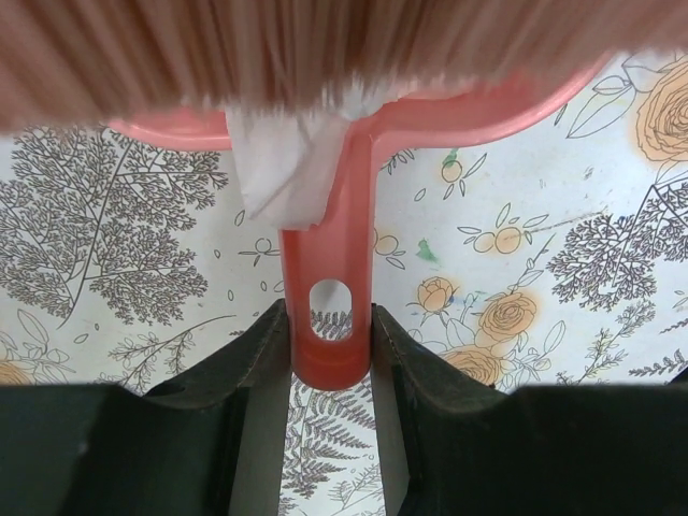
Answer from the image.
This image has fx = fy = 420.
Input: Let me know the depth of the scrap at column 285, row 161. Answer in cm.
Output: 9.7 cm, roughly.
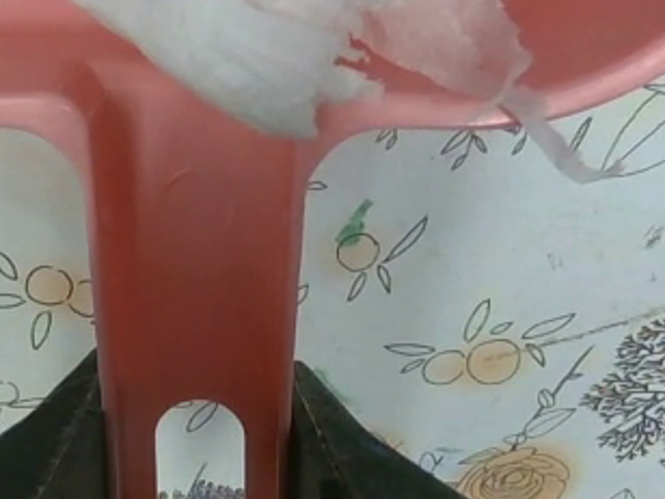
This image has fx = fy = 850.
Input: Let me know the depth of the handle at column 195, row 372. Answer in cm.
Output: 11.3 cm, roughly.
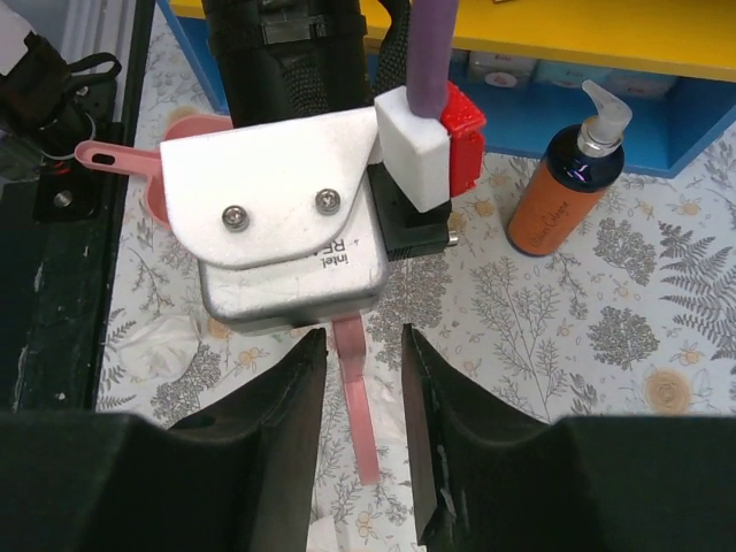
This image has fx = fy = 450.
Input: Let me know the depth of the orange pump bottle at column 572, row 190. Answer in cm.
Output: 33.2 cm, roughly.
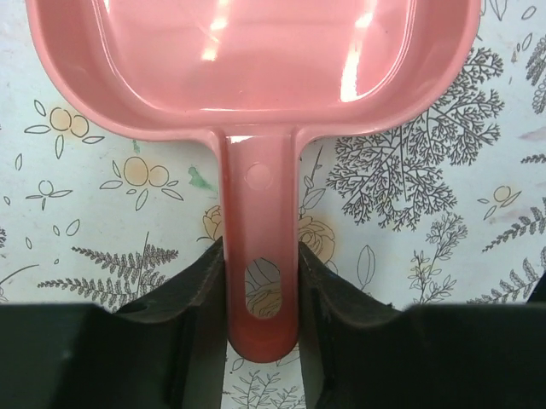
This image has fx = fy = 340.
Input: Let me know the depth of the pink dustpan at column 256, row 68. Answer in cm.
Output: 13.0 cm, roughly.
